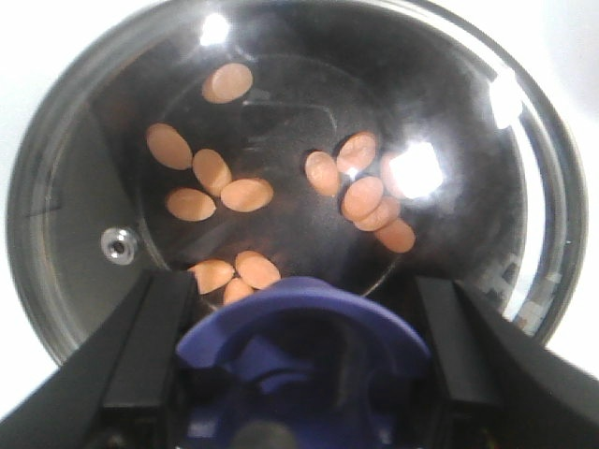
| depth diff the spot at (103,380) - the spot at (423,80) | -6.5 inches |
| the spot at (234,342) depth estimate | 3.6 inches |
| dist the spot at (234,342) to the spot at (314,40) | 6.9 inches |
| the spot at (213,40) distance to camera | 8.4 inches |
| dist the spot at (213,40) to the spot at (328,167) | 3.3 inches |
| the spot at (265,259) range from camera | 9.8 inches |
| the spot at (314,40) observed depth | 9.0 inches |
